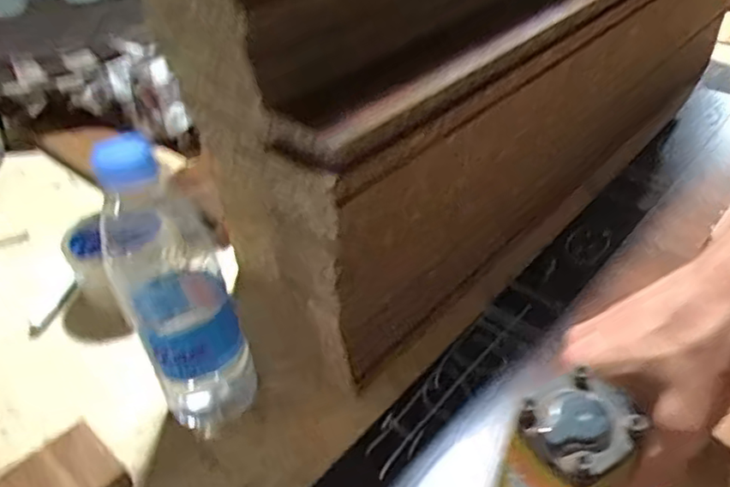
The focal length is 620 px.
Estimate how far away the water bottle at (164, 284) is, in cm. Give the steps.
Edge pixels: (112, 136), (227, 421)
Physical size: about 19.7 cm
Size in the image = sqrt((227 - 112)^2 + (421 - 136)^2) = 307 px
Distance from the camera = focal length * physical size / size in the image = 620 * 19.7 / 307 = 39.8 cm
